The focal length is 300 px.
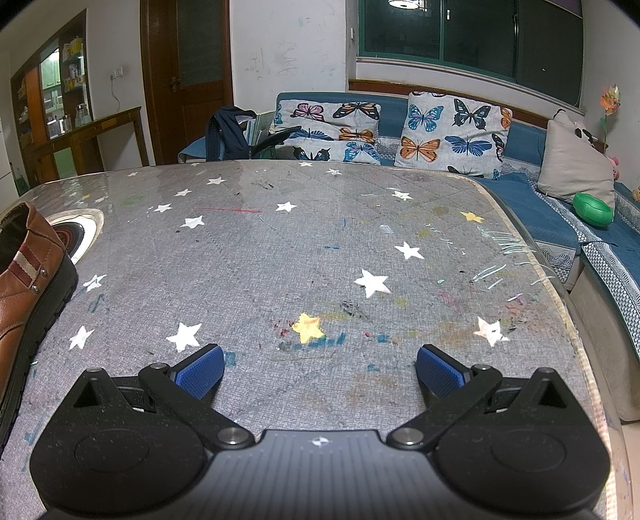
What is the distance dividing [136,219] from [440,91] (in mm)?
2225

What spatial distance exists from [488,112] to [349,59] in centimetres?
95.3

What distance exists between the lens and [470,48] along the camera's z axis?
64.11 inches

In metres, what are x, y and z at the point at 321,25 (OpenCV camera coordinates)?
(0.010, -1.558, 1.340)

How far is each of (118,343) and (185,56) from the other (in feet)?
8.849

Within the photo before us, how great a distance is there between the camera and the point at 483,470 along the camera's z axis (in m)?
0.039

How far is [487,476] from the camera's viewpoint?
0.037 meters

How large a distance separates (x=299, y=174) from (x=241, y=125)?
0.941 m

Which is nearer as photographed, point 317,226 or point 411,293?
point 411,293

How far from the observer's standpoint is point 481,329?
16.8 centimetres

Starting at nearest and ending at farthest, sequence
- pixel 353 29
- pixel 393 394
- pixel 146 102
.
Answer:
1. pixel 393 394
2. pixel 353 29
3. pixel 146 102

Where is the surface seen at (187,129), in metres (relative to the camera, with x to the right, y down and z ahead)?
(-1.167, -1.295, 2.187)

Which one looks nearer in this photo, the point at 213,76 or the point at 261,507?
the point at 261,507

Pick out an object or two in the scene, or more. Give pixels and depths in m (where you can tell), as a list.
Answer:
- plain cushion (572,159)
- hob (67,236): 0.289 m

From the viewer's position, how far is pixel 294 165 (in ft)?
1.386

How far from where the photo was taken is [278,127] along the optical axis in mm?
1413

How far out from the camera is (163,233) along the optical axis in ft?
0.885

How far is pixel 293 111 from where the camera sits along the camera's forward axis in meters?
1.520
